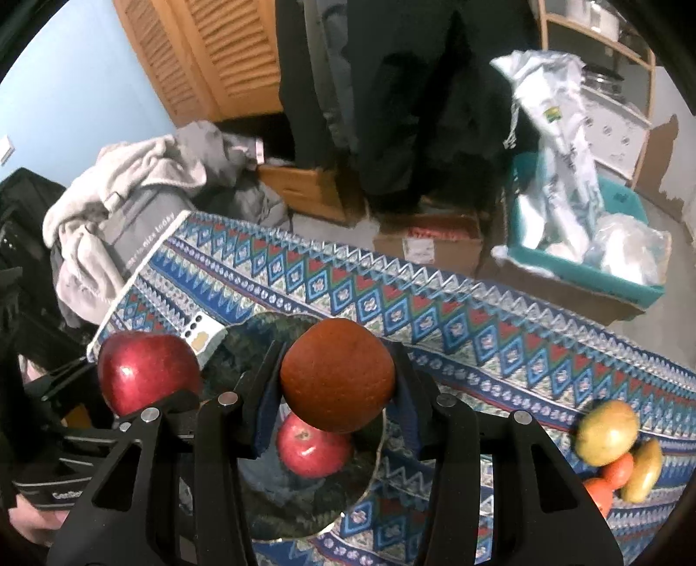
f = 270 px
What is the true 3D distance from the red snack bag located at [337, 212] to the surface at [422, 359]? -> I don't see the red snack bag anywhere in the frame.
What's the depth to the patterned tablecloth located at [435, 305]? -> 0.279 meters
